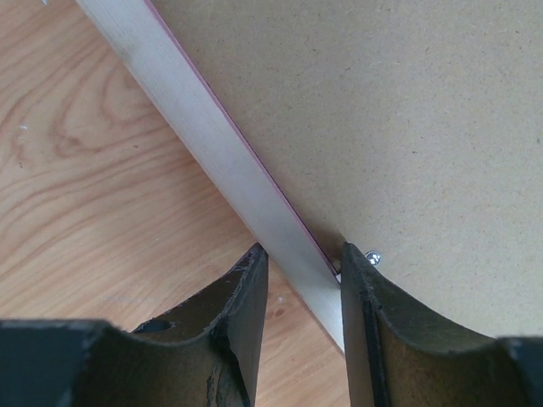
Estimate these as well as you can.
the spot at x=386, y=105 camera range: 13.5 cm.
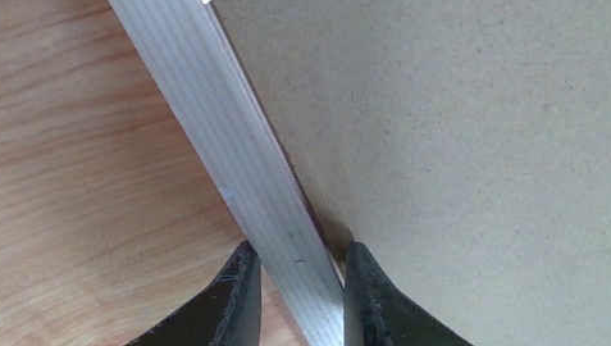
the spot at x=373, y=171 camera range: 14.3 cm.
